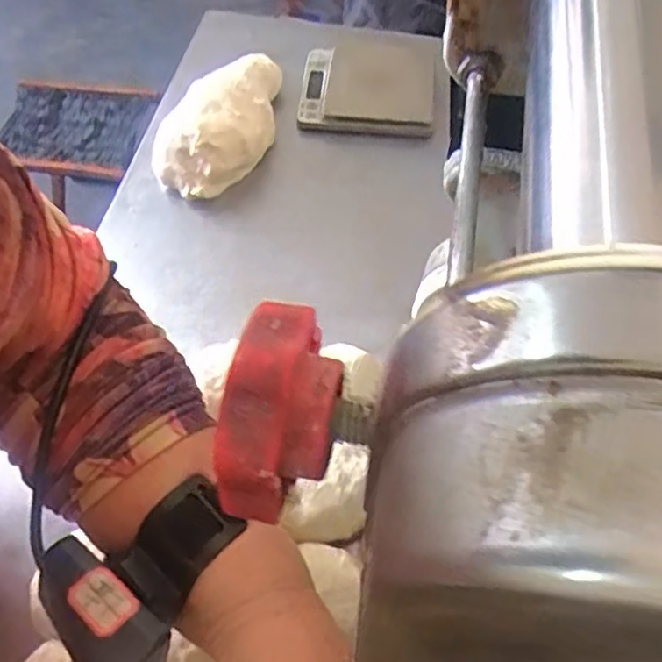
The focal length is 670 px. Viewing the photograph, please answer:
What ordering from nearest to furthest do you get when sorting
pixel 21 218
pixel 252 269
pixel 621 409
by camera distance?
pixel 621 409, pixel 21 218, pixel 252 269

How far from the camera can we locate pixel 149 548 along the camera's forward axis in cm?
29.8

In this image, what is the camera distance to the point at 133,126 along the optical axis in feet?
4.34

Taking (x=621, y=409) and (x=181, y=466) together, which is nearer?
(x=621, y=409)

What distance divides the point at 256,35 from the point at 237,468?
0.67 m

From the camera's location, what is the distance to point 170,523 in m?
0.30

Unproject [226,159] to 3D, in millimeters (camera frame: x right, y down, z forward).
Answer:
(-86, -141, 550)

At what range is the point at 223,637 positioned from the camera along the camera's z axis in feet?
0.91

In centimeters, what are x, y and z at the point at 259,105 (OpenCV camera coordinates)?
(-6.2, -19.8, 58.6)

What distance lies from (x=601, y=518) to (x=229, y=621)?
0.747ft

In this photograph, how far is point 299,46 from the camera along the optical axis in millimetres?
669

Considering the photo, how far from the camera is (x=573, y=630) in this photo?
0.10 m

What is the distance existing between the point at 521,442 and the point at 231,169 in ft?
1.64

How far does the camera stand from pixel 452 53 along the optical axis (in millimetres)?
287

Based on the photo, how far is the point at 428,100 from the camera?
613 mm

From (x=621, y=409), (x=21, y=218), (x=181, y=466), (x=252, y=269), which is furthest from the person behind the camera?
(x=252, y=269)

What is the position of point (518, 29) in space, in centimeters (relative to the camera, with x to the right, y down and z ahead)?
(7.5, -12.0, 26.5)

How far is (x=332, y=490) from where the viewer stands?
0.40m

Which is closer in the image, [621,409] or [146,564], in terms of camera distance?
[621,409]

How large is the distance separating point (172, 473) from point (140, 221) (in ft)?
1.06

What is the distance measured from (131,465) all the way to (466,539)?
9.63 inches

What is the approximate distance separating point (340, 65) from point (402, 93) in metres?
0.08

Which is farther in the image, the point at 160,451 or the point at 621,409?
the point at 160,451
